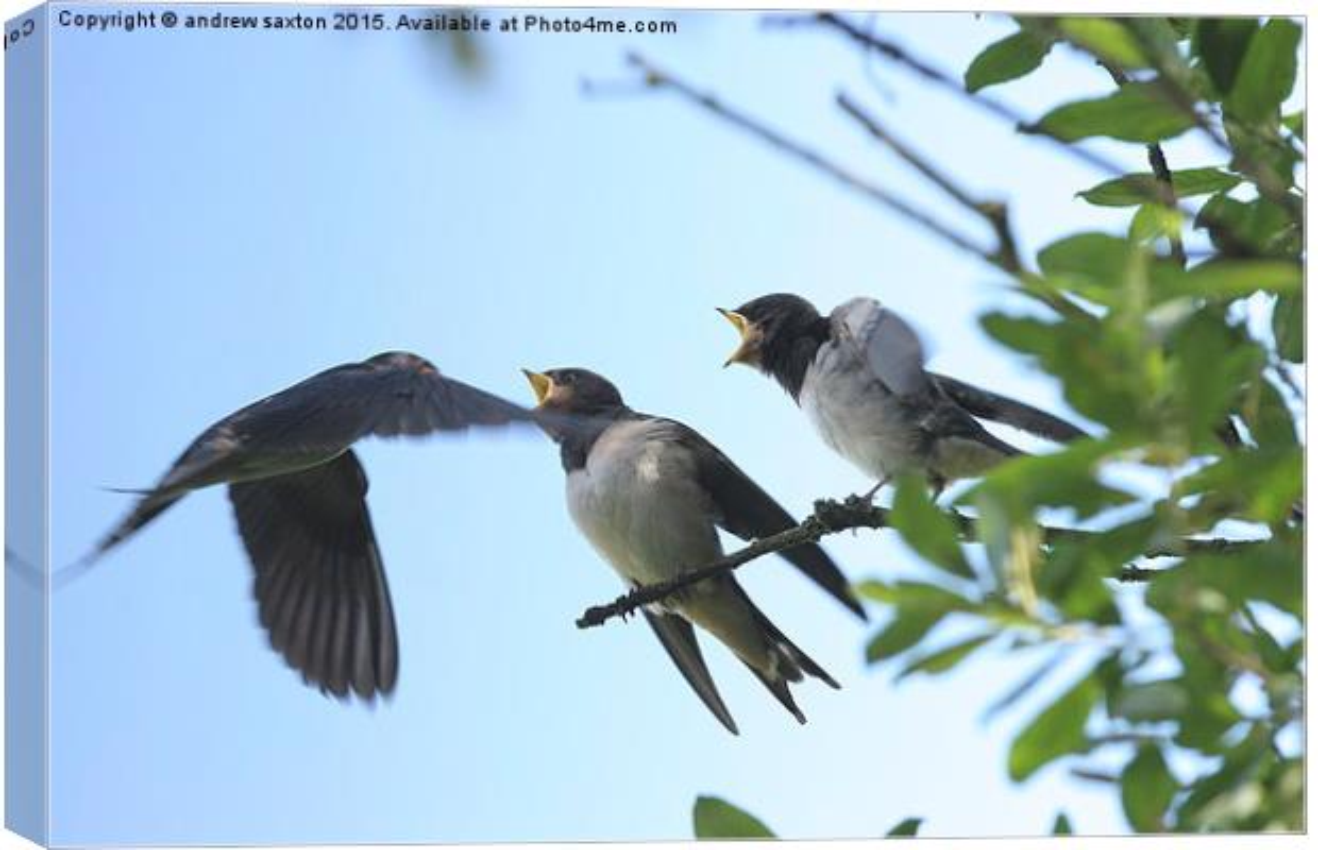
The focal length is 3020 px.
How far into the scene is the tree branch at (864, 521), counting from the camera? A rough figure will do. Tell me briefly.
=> The depth is 111 cm.
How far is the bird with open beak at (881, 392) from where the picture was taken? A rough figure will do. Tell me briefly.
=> Maybe 126 cm.
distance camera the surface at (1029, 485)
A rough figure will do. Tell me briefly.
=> The camera is 68 cm from the surface at (1029, 485).
